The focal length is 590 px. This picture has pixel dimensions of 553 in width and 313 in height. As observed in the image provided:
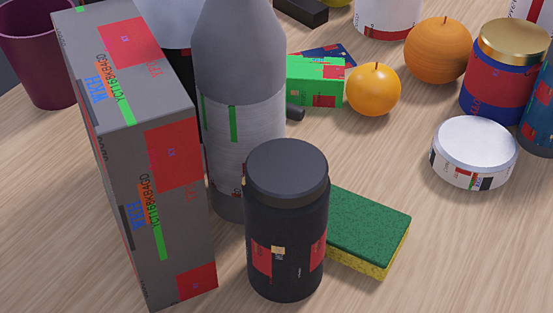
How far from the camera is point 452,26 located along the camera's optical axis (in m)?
0.680

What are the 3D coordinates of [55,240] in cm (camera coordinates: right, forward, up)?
(-20.9, 55.7, -8.0)

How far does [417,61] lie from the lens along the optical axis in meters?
0.689

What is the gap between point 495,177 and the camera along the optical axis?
58.3cm

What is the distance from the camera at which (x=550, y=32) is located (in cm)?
68.1

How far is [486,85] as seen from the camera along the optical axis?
63.2 centimetres

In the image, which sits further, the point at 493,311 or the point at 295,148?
the point at 493,311

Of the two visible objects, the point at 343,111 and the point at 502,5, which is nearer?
the point at 343,111

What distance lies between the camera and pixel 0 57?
7.685ft

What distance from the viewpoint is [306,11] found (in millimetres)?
799

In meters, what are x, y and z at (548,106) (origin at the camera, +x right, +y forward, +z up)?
(0.274, 0.593, 0.050)

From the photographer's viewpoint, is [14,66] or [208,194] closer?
[208,194]

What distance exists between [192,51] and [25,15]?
1.058 ft

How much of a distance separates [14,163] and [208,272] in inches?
10.77

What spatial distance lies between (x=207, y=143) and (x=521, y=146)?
0.353 meters

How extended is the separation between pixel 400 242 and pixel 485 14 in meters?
0.457

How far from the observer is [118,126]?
35.9 cm
